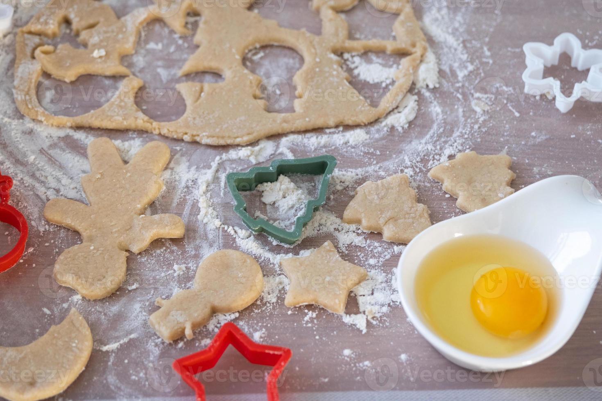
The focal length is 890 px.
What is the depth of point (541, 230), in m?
0.469
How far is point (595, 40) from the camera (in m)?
0.592
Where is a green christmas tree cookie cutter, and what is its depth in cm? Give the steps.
Location: (272, 176)
Edge pixels: (234, 211), (335, 165)
Size in the image = √((335 - 234)² + (211 - 165)²) = 111 px
Actual size ≈ 6.3 cm
Depth = focal length · actual size / size in the image = 890 · 6.3 / 111 = 50.5 cm
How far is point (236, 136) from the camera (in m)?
0.532
